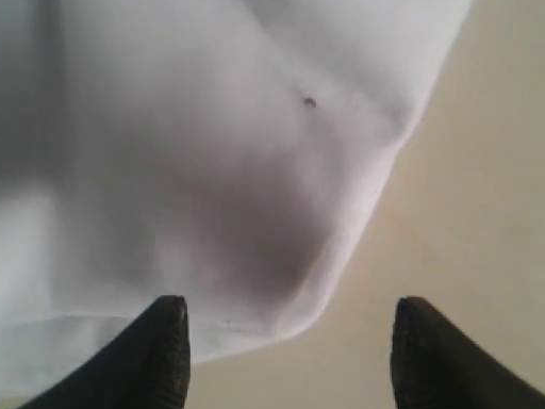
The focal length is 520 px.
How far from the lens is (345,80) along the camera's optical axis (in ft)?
0.44

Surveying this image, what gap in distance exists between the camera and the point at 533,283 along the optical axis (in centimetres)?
13.8

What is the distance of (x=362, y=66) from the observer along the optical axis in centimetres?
13.3

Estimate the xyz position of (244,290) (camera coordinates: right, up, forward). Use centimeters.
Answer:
(-0.8, -2.6, 16.0)

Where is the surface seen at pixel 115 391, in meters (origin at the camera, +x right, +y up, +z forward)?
(-0.023, -0.027, 0.079)

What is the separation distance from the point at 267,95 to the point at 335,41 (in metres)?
0.02

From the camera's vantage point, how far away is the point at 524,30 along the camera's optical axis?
0.403 ft

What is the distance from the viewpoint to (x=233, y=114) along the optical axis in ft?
0.47

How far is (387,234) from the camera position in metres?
0.14

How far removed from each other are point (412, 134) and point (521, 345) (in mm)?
65

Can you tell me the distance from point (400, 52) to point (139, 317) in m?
0.09

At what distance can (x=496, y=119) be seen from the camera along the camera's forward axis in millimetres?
130

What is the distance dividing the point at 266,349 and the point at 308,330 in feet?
0.05

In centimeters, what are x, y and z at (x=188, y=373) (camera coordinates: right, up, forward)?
(-1.9, -3.8, 12.1)

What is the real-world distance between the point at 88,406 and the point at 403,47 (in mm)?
104

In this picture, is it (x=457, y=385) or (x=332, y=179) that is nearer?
(x=457, y=385)

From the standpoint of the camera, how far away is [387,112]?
13.5 centimetres

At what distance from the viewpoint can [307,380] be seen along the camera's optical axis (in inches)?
6.28

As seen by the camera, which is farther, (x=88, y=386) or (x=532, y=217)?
(x=532, y=217)
